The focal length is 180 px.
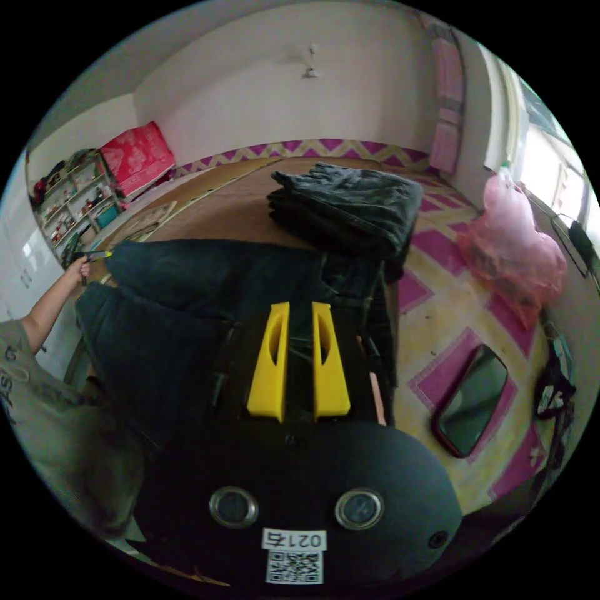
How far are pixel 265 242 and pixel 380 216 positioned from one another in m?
0.282

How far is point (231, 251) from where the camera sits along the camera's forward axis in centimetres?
38.9

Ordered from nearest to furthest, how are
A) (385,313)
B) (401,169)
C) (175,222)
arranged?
(385,313), (175,222), (401,169)

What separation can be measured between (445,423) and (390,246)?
291 mm

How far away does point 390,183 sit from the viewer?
348 mm

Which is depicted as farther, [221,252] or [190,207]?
[190,207]

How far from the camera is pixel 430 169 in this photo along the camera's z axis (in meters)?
1.000

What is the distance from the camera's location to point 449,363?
0.229 m

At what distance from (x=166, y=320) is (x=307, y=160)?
4.793 feet

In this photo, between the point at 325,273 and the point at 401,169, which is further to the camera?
the point at 401,169

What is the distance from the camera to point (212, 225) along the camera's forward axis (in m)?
0.539

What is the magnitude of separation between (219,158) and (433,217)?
2.173m

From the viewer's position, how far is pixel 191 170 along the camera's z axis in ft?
5.277

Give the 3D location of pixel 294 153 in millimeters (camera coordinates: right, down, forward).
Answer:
(-89, -1409, 1290)

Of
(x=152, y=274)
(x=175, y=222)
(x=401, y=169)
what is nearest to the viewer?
(x=152, y=274)

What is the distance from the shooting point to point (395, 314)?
292 millimetres

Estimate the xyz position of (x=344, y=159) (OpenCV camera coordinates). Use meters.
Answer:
(0.328, -1.183, 1.125)

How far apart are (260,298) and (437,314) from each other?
330mm

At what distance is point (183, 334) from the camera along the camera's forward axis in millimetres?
266

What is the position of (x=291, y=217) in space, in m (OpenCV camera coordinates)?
(-0.030, -0.220, 0.411)

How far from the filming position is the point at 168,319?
285 millimetres

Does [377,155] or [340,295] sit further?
[377,155]

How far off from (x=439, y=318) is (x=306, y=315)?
0.250 metres
